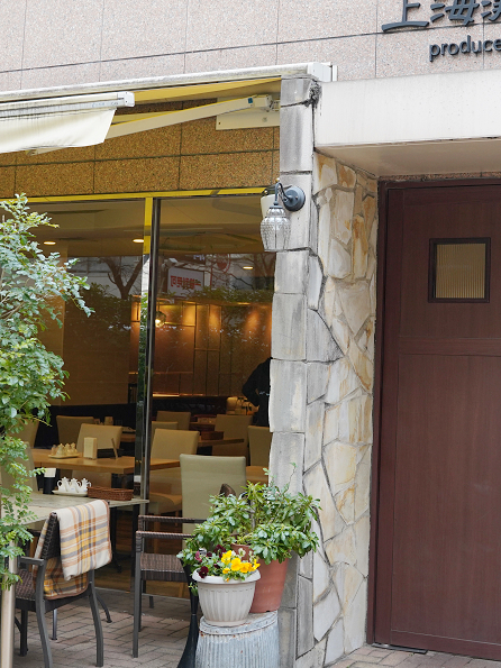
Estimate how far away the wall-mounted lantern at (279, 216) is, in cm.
479.1
